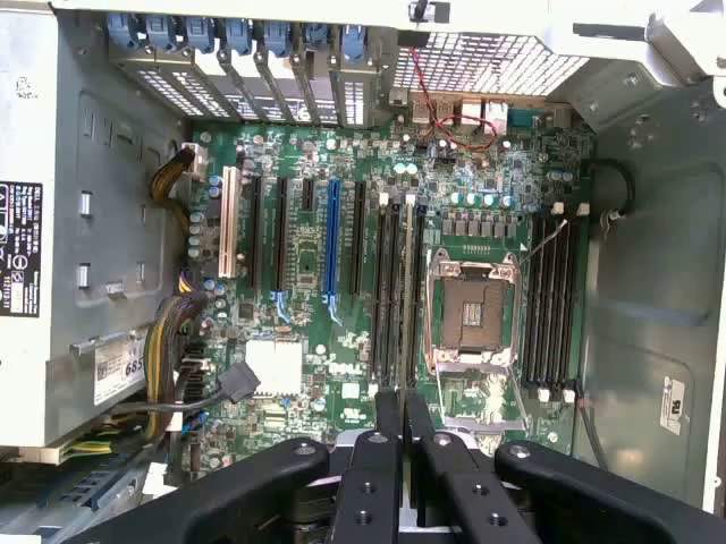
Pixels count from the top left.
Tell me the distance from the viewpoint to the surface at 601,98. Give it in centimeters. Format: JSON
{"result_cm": 27.5}
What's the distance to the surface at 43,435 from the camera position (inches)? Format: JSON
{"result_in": 8.4}
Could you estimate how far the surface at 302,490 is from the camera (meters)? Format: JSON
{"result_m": 0.095}
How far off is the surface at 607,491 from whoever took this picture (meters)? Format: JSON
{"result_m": 0.084}
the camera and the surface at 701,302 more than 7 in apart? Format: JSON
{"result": true}
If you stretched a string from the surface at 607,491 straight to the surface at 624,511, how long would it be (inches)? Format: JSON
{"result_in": 0.2}
